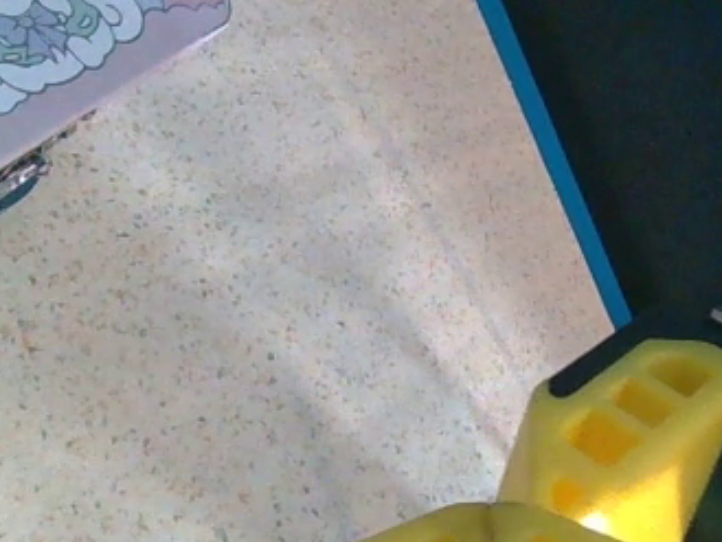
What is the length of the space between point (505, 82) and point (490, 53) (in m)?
0.024

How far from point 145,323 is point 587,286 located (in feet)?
1.277

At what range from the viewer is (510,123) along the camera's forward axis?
2.033 ft

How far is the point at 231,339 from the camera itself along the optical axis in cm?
36.3

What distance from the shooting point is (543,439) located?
0.140 meters

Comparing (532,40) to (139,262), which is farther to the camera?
(532,40)

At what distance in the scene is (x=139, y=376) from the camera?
1.067 ft

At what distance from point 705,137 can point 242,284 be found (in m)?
0.423

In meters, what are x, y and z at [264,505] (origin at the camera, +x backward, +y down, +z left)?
(-0.349, 0.093, 0.037)

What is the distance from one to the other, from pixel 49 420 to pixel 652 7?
1.742 feet

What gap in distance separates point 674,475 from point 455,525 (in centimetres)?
7.6

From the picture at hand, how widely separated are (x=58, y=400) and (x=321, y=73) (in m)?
0.236

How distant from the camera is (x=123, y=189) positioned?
13.61 inches

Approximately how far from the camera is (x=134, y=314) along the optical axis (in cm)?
33.2

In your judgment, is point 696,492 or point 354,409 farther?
point 354,409

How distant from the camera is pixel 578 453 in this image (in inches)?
5.44

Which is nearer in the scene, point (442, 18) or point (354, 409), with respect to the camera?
point (354, 409)

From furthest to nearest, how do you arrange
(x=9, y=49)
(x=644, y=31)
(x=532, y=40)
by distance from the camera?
(x=532, y=40) → (x=644, y=31) → (x=9, y=49)

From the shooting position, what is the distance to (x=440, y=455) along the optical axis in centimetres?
44.0

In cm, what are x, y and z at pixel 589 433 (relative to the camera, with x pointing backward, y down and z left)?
(-14.5, 2.8, -3.9)

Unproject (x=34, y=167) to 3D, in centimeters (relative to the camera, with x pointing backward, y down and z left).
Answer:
(-26.5, -3.1, 9.5)

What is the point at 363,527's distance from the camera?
1.262ft

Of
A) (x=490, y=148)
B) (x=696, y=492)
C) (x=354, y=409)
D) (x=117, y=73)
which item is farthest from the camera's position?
(x=490, y=148)
